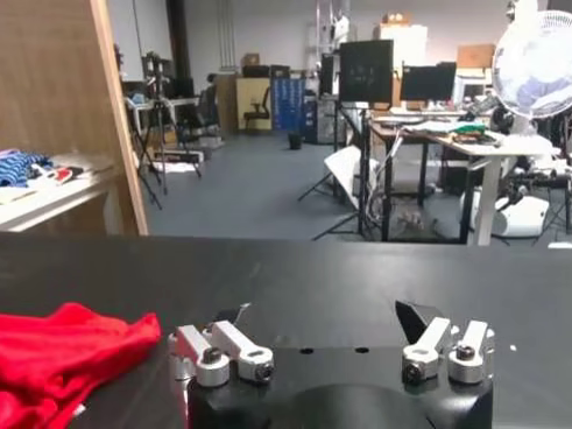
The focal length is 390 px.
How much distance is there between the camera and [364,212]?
2412mm

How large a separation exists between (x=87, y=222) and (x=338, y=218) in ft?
6.766

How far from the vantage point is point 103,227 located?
51.50 inches

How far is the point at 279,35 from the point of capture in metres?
6.919

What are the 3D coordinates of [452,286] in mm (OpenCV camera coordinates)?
(219, 94, 490)

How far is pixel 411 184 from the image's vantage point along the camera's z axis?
368.2 centimetres

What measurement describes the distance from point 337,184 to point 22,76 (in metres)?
2.607

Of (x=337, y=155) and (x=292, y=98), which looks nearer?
(x=337, y=155)

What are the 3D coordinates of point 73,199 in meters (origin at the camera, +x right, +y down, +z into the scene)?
(-0.573, -0.039, 1.071)

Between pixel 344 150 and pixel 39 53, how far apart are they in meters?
2.452

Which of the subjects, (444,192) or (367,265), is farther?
(444,192)

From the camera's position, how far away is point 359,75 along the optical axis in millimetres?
2089

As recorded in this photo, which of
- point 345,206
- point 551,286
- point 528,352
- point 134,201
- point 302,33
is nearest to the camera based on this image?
point 528,352

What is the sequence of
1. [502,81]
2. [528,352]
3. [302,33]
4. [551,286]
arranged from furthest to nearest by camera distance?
[302,33]
[502,81]
[551,286]
[528,352]

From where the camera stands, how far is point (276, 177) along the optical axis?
4329mm

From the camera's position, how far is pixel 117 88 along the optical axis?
40.99 inches

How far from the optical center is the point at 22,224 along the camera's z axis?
90.4 cm

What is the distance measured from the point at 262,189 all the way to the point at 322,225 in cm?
116.6

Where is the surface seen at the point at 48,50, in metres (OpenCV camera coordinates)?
(-0.815, -0.562, 1.368)

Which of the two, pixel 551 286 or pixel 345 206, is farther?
pixel 345 206

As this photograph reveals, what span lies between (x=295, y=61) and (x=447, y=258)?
7.079 meters

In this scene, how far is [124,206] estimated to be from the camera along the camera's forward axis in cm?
129.9

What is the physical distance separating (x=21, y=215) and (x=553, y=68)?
1.641 m
